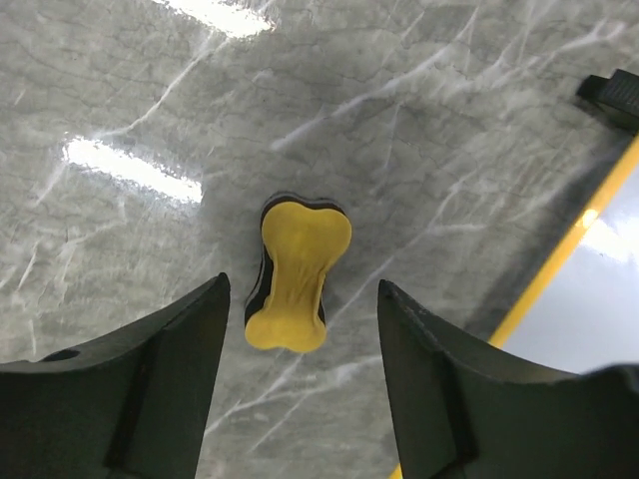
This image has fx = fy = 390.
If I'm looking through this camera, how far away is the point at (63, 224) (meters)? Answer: approximately 0.168 meters
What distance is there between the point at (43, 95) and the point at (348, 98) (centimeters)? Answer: approximately 11.8 centimeters
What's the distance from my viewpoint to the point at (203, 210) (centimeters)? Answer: approximately 17.2 centimeters
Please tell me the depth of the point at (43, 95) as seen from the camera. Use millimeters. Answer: approximately 147 millimeters
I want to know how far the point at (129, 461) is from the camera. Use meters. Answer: approximately 0.078 meters
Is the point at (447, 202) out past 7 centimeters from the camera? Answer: yes
